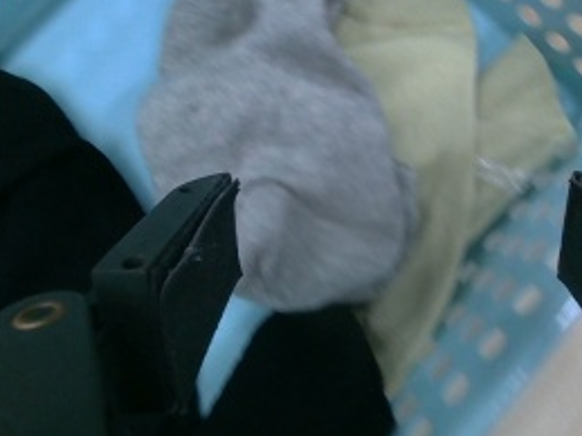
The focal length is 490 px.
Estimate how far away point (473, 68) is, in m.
0.187
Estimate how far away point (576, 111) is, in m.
0.199
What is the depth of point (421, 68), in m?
0.187
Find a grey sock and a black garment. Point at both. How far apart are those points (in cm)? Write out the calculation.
Grey sock: pixel (261, 111), depth ≈ 16.5 cm
Black garment: pixel (7, 210), depth ≈ 16.5 cm
Gap in the image plane ≈ 9.3 cm
Depth gap = 16.5 - 16.5 = 0.0 cm
Straight-line distance = √(gap in the image plane² + depth gap²) = √(9.3² + 0.0²) = 9.3 cm
